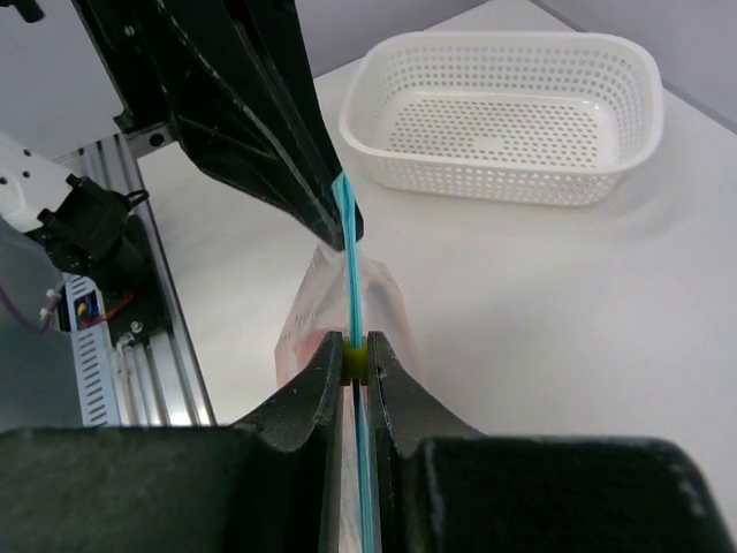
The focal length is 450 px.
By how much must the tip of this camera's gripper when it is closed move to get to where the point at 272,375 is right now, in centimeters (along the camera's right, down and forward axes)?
(-9.9, 8.1, 33.1)

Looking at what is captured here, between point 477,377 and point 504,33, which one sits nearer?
point 477,377

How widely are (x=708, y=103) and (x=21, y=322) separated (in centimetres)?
94.3

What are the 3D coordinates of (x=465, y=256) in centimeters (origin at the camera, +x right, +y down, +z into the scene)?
(11.2, -2.8, 52.0)

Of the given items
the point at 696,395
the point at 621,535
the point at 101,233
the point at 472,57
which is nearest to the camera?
the point at 621,535

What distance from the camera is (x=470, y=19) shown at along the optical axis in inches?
30.37

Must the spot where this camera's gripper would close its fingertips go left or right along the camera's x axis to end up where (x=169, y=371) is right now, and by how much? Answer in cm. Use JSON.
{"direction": "left", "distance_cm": 21.8}

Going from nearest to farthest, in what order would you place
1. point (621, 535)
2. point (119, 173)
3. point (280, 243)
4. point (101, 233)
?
point (621, 535), point (101, 233), point (280, 243), point (119, 173)

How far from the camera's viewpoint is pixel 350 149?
0.638m

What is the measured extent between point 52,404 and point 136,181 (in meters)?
0.336

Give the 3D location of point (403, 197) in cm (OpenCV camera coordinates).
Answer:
(4.5, -10.6, 57.9)

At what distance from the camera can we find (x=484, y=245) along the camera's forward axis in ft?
1.715

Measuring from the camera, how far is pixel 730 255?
0.472 meters

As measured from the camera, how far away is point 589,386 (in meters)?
0.424

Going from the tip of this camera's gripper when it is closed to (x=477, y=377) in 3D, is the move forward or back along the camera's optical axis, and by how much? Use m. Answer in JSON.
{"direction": "forward", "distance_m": 0.296}

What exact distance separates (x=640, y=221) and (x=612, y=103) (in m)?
0.176

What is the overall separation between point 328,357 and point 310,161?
70 millimetres

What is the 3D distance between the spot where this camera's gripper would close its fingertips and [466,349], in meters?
0.333

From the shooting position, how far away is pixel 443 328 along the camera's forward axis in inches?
18.78

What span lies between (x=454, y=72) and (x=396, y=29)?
0.262 metres

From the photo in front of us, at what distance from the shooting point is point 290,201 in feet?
0.576

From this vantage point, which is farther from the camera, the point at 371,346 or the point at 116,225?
the point at 116,225

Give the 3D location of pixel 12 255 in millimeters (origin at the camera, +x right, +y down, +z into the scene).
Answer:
(-507, -36, 634)

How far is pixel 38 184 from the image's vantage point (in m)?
0.423

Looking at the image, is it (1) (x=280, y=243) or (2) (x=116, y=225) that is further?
(1) (x=280, y=243)

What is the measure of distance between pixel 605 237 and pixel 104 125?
759 mm

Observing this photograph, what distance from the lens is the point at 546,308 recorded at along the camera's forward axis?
472mm
